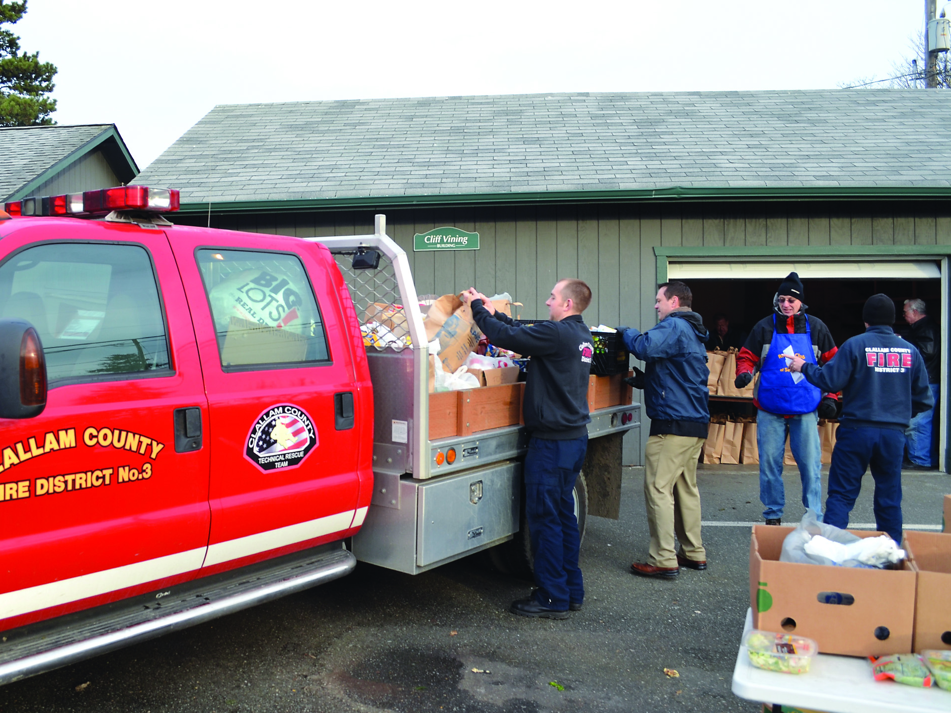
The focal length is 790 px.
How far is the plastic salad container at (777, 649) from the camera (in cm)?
218.4
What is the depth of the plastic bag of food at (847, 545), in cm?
243.8
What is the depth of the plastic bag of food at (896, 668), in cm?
209.6
